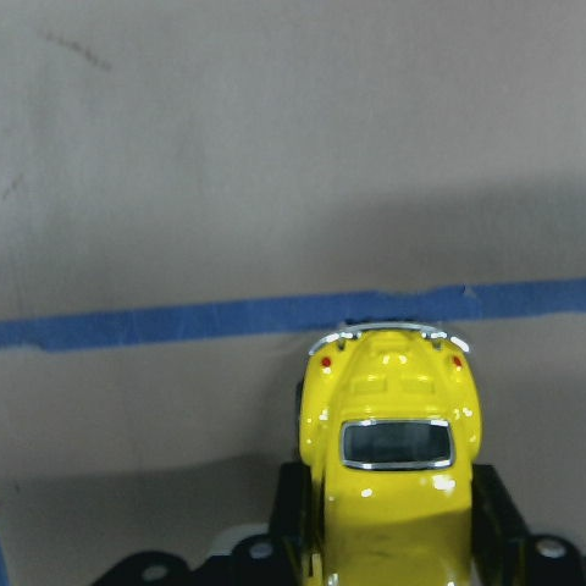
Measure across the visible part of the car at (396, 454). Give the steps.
Actual size: about 4.3 cm
Edges: (299, 454), (476, 454)
Apparent size = 476 - 299 = 177 px
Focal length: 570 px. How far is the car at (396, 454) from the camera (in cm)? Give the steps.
Depth = focal length * actual size / apparent size = 570 * 4.3 / 177 = 13.8 cm
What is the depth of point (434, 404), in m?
0.13
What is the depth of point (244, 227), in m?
0.15
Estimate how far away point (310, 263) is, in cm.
15.3
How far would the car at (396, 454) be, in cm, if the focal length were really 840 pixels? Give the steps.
Depth = focal length * actual size / apparent size = 840 * 4.3 / 177 = 20.4 cm
